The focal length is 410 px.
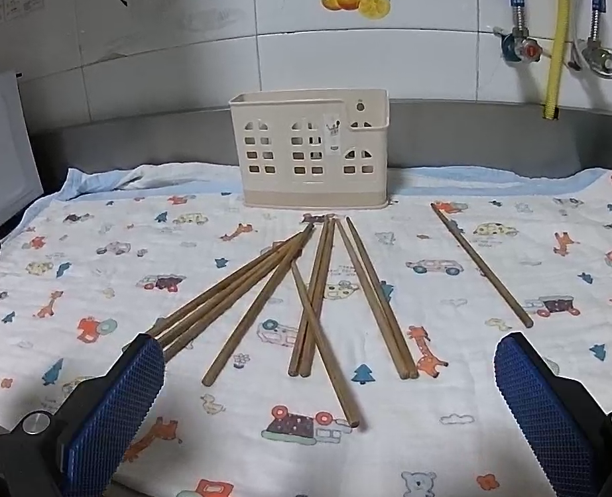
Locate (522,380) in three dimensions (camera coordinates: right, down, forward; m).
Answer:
(0.054, 0.034, 0.089)

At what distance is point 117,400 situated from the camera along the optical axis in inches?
3.25

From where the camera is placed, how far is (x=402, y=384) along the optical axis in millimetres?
275

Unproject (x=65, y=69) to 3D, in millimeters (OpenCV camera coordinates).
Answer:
(-446, -316, 599)

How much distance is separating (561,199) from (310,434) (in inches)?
18.75

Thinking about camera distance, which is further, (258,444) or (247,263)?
(247,263)

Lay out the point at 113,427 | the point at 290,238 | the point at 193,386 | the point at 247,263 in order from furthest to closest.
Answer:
the point at 290,238 > the point at 247,263 > the point at 193,386 > the point at 113,427

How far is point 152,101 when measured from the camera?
2.033 feet

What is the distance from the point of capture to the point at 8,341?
32.6 cm

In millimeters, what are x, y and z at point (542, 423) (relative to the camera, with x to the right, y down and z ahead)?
(54, 42, 77)

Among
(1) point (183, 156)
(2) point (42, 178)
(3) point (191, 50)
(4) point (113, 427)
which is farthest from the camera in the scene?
(2) point (42, 178)

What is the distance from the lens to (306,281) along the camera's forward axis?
393mm

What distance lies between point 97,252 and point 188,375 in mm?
257

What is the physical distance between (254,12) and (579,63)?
20.13 inches

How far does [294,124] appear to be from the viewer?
46.8 centimetres

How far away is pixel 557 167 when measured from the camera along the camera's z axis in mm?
565

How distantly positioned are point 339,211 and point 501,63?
0.34 m

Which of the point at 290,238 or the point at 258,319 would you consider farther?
the point at 290,238

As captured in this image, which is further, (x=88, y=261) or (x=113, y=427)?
(x=88, y=261)

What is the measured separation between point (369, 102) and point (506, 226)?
23.2cm

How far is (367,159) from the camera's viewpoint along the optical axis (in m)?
0.48

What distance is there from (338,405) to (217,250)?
24.9 cm

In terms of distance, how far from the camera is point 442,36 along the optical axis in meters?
0.51
